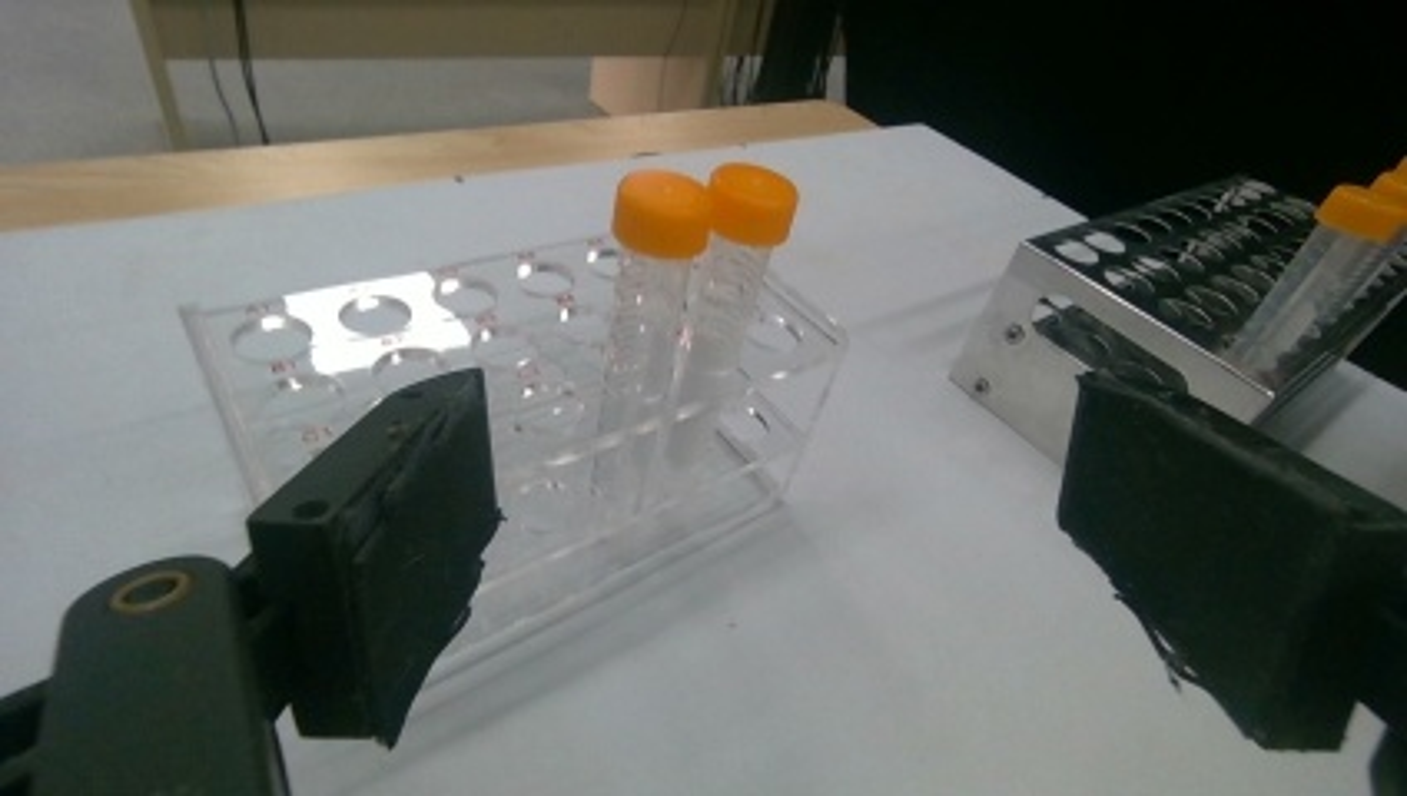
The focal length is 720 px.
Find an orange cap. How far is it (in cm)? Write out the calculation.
Pixel: (754, 194)
Endpoints: (715, 203), (794, 203)
Apparent size = 794 − 715 = 79 px
Actual size ≈ 1.8 cm
Depth = focal length × actual size / apparent size = 720 × 1.8 / 79 = 16.4 cm
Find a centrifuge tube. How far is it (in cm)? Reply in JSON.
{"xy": [662, 197], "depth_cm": 14.9}
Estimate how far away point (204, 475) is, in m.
0.220
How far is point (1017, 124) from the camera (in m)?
1.159
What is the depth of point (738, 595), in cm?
22.6
